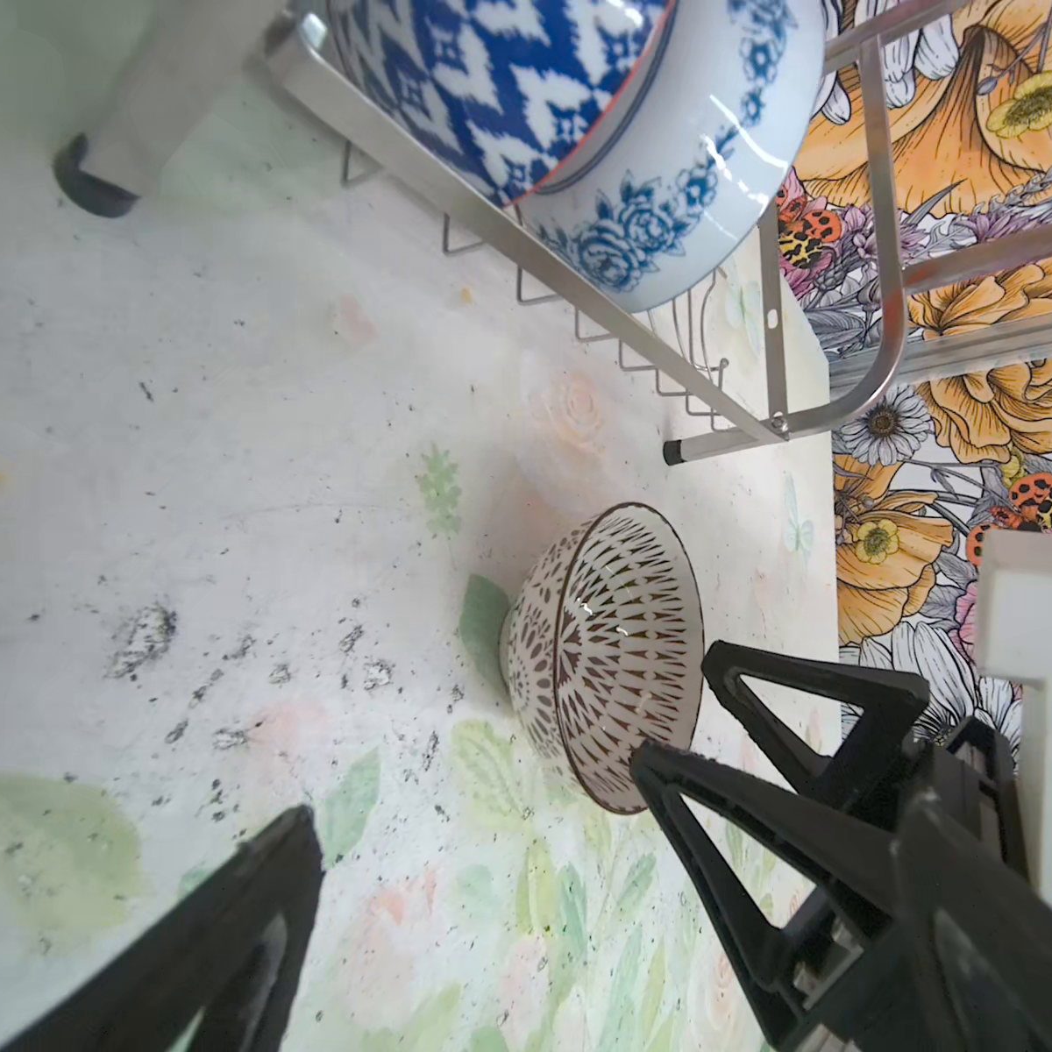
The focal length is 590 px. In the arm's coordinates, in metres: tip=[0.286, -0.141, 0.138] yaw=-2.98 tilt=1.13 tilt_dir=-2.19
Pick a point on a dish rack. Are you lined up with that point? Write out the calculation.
Dish rack: at (204, 38)
Spot straight below the gripper: (221, 769)
Error right in the image: about -0.053 m
Error up in the image: about 0.134 m
Image right, in the arm's axes = (cos(yaw), sin(yaw)) = (cos(-2.98), sin(-2.98)) = (-0.987, -0.161)
Image up, in the arm's axes = (-sin(yaw), cos(yaw)) = (0.161, -0.987)
Move = error right * image right + error up * image up = -0.053 * (-0.987, -0.161) + 0.134 * (0.161, -0.987) = (0.074, -0.124) m
Goal = tip + move = (0.286, -0.141) + (0.074, -0.124) = (0.360, -0.265) m
Length of the move = sqrt(0.074^2 + (-0.124)^2) = 0.144 m
Lined up (within 0.02 m)? 0.144 >= 0.02, so no
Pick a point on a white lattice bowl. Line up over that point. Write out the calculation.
White lattice bowl: at (601, 637)
Spot straight below the gripper: (221, 769)
Error right in the image: about 0.156 m
Error up in the image: about 0.036 m
Image right, in the arm's axes = (cos(yaw), sin(yaw)) = (cos(-2.98), sin(-2.98)) = (-0.987, -0.161)
Image up, in the arm's axes = (-sin(yaw), cos(yaw)) = (0.161, -0.987)
Move = error right * image right + error up * image up = 0.156 * (-0.987, -0.161) + 0.036 * (0.161, -0.987) = (-0.148, -0.061) m
Goal = tip + move = (0.286, -0.141) + (-0.148, -0.061) = (0.138, -0.202) m
Length of the move = sqrt((-0.148)^2 + (-0.061)^2) = 0.160 m
Lined up to begin with (within 0.02 m)? 0.160 >= 0.02, so no
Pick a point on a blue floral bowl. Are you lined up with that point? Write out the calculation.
Blue floral bowl: at (496, 78)
Spot straight below the gripper: (221, 769)
Error right in the image: about -0.013 m, ignoring height (the point only appears right of the landing spot because of the viewpoint)
Error up in the image: about 0.141 m
Image right, in the arm's axes = (cos(yaw), sin(yaw)) = (cos(-2.98), sin(-2.98)) = (-0.987, -0.161)
Image up, in the arm's axes = (-sin(yaw), cos(yaw)) = (0.161, -0.987)
Move = error right * image right + error up * image up = -0.013 * (-0.987, -0.161) + 0.141 * (0.161, -0.987) = (0.036, -0.137) m
Goal = tip + move = (0.286, -0.141) + (0.036, -0.137) = (0.322, -0.278) m
Length of the move = sqrt(0.036^2 + (-0.137)^2) = 0.142 m
Lined up (within 0.02 m)? 0.142 >= 0.02, so no
